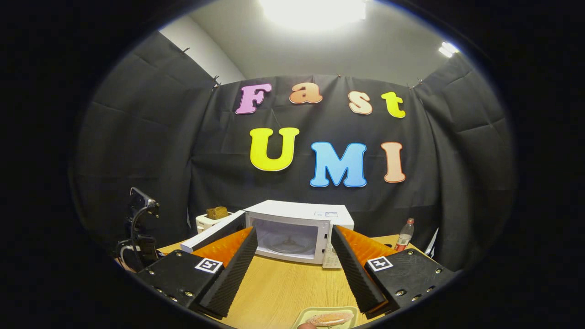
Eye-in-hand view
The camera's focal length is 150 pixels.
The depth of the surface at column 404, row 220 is 67.0 cm.
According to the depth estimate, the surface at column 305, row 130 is 89.6 cm from the camera.
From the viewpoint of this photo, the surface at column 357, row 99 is 87.5 cm away.
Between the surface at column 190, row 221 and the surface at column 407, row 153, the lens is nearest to the surface at column 407, row 153.
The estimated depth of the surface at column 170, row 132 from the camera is 78.6 cm.
